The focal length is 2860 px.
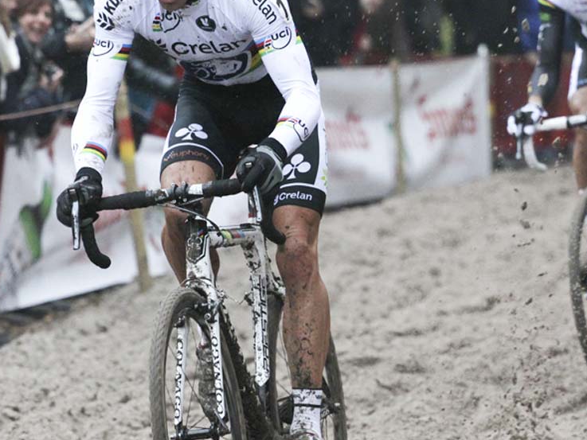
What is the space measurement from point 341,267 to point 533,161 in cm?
777

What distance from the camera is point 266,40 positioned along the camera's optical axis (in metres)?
10.7

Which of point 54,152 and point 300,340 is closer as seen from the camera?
point 300,340

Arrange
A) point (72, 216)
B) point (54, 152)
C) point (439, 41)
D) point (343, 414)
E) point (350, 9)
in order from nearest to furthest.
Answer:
1. point (72, 216)
2. point (343, 414)
3. point (54, 152)
4. point (350, 9)
5. point (439, 41)

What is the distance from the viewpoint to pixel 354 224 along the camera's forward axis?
83.4 ft

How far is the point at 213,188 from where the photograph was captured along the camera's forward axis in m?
9.62

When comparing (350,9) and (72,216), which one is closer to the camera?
(72,216)

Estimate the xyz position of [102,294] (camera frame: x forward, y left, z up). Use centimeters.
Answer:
(2164, 145, -57)

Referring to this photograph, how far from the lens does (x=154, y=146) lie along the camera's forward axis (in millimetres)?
22606

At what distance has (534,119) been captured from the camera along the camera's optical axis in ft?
48.4

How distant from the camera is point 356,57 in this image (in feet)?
96.3

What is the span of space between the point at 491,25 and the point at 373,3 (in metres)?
1.41

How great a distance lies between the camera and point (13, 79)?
19.4 metres

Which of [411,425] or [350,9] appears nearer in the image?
[411,425]

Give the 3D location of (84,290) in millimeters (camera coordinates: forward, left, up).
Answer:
(21140, 1548, -518)

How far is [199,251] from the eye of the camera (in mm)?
10068

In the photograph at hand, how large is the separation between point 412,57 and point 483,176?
1.76 meters

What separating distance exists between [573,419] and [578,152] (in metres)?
2.30

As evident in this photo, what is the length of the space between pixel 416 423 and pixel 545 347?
2.86 metres

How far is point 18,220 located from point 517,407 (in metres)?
5.91

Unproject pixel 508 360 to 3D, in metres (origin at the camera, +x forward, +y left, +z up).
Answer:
(16.56, -1.24, -0.81)

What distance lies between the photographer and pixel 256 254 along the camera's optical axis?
10.6 m

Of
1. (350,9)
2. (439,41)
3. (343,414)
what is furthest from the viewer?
(439,41)
